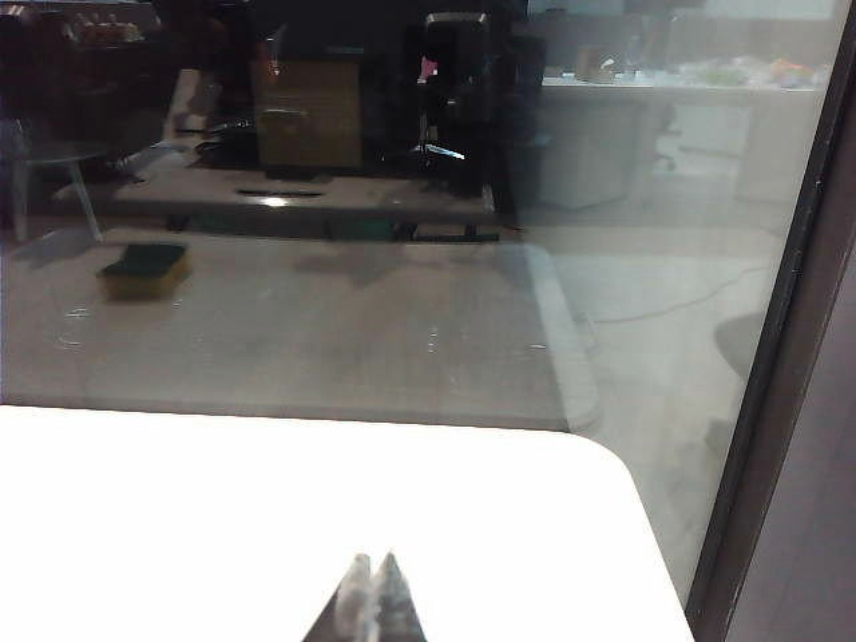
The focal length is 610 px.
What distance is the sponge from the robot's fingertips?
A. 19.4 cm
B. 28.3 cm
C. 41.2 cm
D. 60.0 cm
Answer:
C.
